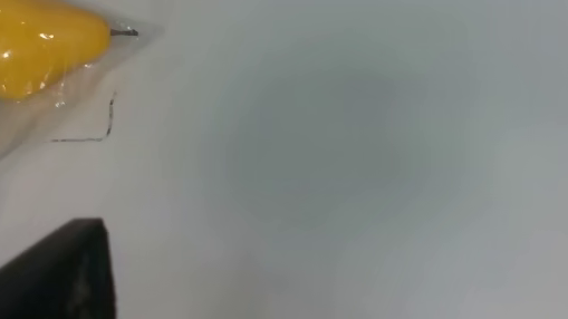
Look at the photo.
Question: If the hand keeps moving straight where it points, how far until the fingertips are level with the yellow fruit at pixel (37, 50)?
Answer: Around 28.6cm.

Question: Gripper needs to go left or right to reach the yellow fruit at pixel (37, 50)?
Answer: Left.

